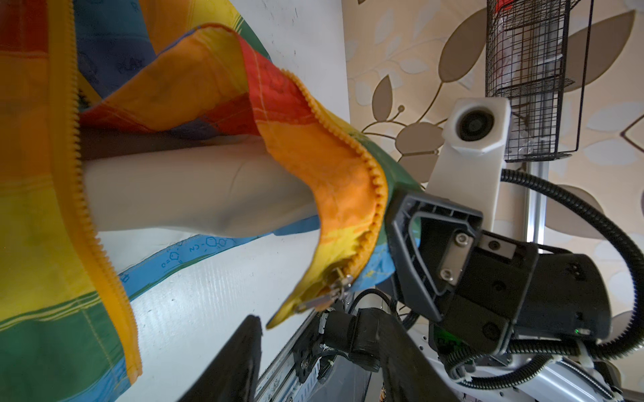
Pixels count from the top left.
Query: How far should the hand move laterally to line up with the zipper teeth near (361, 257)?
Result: right 0.6 inches
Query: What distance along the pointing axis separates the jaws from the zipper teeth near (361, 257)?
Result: roughly 0.3 inches
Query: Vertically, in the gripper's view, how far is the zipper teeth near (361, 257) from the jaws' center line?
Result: up 1.2 inches
